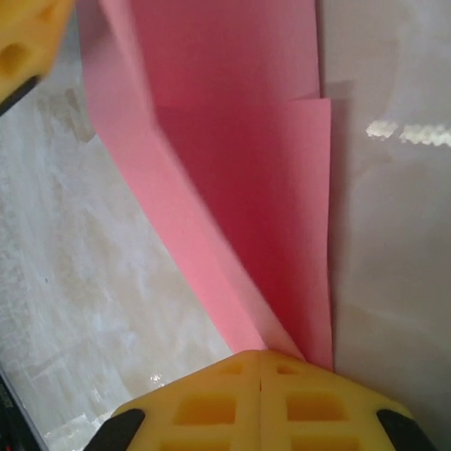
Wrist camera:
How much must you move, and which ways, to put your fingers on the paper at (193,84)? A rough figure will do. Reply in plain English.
Relative to the gripper's fingertips, the paper at (193,84) is positioned 14 mm left, 66 mm up and 11 mm forward.
